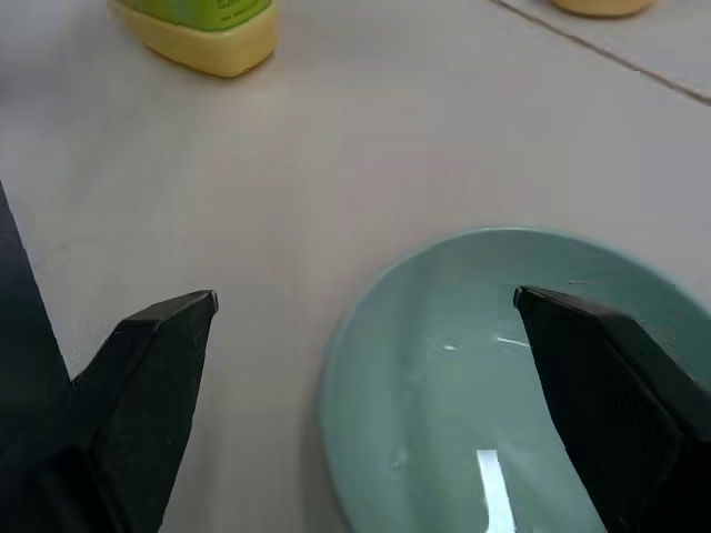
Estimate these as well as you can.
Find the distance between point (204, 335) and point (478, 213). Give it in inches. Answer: 6.7 inches
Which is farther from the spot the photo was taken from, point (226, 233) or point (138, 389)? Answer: point (226, 233)
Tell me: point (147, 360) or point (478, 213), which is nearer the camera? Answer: point (147, 360)
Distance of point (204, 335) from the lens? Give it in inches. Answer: 3.9 inches
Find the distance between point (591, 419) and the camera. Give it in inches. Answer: 2.8 inches
